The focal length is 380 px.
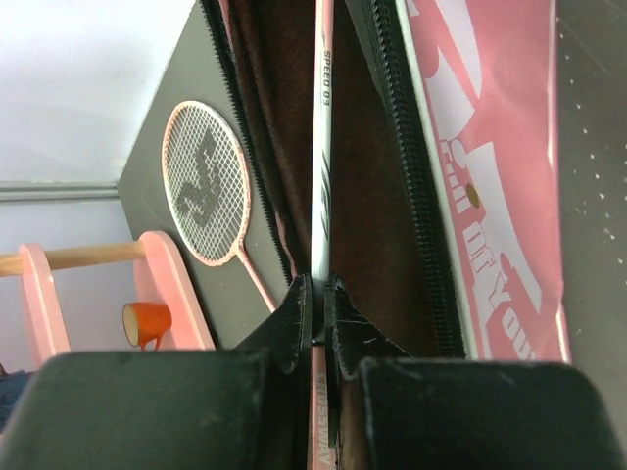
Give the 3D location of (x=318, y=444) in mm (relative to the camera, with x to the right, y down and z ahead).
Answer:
(0, 61, 111)

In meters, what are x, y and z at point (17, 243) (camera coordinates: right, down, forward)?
(-0.540, 0.014, 0.678)

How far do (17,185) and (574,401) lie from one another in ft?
2.934

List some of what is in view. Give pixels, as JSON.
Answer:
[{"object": "pink bag", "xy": [489, 196]}]

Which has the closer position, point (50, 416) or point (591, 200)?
point (50, 416)

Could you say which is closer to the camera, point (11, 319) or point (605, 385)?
point (605, 385)

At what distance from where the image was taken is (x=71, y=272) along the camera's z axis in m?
0.704

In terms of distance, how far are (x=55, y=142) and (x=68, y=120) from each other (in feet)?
0.187

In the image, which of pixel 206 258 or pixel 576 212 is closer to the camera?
pixel 576 212

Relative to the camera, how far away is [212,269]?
1.782ft

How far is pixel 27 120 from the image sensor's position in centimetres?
60.3

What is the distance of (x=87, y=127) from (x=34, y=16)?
0.696 feet

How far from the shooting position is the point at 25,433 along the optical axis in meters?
0.030

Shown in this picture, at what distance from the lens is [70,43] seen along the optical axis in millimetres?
522

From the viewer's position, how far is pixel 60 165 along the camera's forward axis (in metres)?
0.716

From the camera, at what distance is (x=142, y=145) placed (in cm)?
67.4

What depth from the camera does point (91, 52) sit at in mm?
545

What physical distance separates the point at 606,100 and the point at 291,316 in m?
0.225
